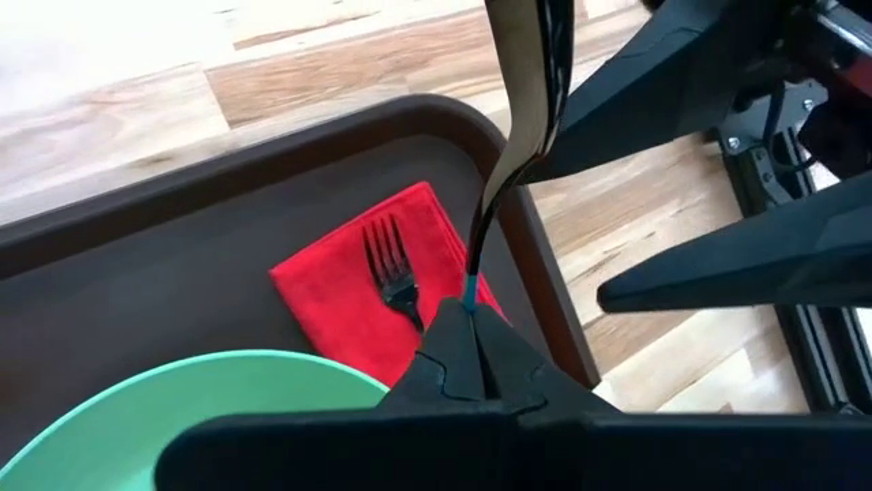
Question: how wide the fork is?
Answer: It's about 1.0 inches across.

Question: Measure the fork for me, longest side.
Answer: 2.5 inches, roughly.

